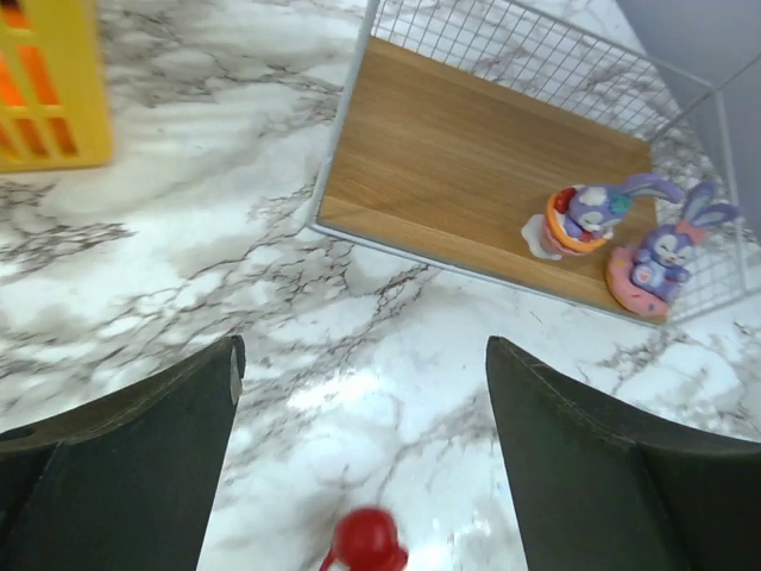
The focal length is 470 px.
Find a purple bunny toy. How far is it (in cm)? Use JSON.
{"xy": [667, 250], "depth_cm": 34.3}
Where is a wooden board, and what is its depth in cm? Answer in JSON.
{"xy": [447, 159], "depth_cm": 37.0}
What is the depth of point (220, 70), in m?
0.355
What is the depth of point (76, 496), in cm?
7.1
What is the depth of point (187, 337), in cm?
28.0
